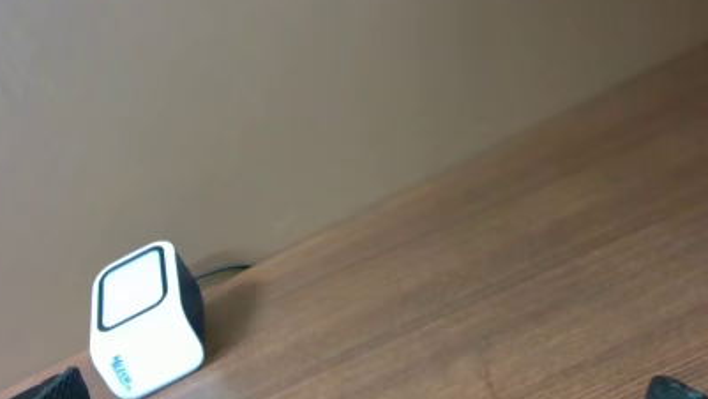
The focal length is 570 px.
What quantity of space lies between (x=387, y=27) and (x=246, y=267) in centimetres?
30.3

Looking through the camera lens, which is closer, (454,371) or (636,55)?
(454,371)

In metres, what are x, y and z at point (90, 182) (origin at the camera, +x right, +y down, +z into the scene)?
(-0.271, -0.017, 0.594)

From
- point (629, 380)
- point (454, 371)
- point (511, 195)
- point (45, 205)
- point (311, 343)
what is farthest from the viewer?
point (45, 205)

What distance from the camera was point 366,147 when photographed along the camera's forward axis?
619mm

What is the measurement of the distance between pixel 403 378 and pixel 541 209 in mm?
196

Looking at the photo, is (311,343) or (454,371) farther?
(311,343)

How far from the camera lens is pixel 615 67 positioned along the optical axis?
0.62m

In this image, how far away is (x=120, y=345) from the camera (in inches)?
19.34

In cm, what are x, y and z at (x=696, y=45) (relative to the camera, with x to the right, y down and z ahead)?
(38.2, -17.3, 62.6)

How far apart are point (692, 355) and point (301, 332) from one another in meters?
0.29

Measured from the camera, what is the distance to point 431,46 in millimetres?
589

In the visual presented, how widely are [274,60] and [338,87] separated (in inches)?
2.74

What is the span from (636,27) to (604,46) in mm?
40

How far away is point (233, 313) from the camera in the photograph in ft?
1.85

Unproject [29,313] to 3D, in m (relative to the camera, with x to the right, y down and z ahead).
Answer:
(-0.360, 0.126, 0.638)

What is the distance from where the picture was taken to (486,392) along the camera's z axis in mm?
338

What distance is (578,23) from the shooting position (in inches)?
23.62

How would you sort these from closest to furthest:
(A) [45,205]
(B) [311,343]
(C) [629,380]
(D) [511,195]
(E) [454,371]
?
(C) [629,380] → (E) [454,371] → (B) [311,343] → (D) [511,195] → (A) [45,205]

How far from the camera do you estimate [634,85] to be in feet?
2.01

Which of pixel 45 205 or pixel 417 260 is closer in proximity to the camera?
pixel 417 260

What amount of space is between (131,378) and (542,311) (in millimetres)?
349

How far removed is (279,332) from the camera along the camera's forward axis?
498mm
